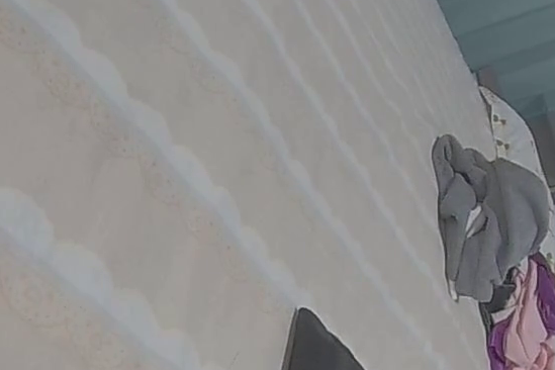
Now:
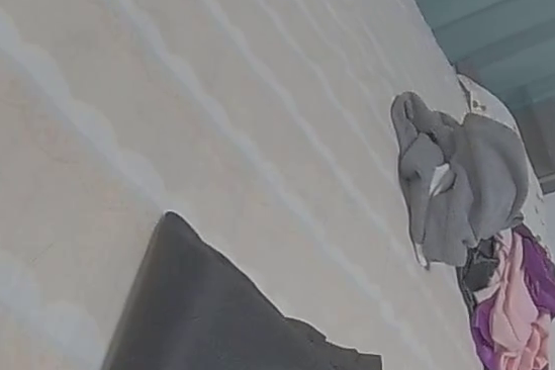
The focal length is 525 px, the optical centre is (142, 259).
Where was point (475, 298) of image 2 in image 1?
[492, 320]
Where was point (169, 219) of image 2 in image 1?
[303, 315]
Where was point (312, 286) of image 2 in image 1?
[382, 341]
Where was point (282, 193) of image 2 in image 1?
[364, 267]
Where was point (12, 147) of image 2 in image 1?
[215, 280]
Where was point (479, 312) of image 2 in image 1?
[495, 332]
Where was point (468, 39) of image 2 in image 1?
[485, 49]
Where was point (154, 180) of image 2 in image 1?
[290, 280]
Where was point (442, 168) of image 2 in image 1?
[475, 210]
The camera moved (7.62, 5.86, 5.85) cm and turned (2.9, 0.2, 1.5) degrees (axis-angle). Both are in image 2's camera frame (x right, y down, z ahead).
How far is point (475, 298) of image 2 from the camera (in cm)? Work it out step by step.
Same point in image 1: (492, 320)
Lens distortion: too large to triangulate
Estimated depth ~ 62.8 cm
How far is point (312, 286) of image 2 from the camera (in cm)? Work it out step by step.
Same point in image 1: (382, 341)
Lens distortion: too large to triangulate
Estimated depth ~ 30.5 cm
